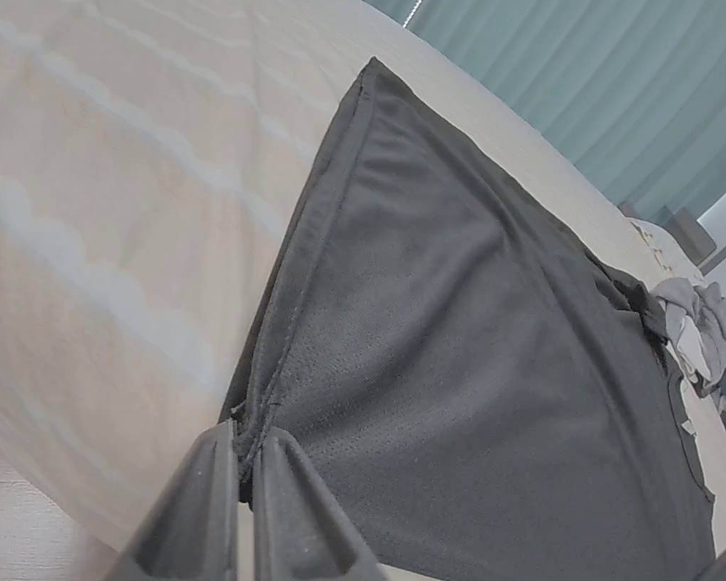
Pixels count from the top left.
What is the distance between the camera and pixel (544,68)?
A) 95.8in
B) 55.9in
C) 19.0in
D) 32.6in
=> B
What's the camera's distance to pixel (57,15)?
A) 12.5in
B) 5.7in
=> B
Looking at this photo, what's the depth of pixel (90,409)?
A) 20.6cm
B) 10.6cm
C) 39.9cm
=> B
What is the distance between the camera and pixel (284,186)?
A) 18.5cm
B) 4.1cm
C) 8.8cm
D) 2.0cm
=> A
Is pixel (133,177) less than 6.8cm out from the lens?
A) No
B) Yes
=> A
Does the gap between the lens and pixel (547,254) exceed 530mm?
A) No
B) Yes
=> A
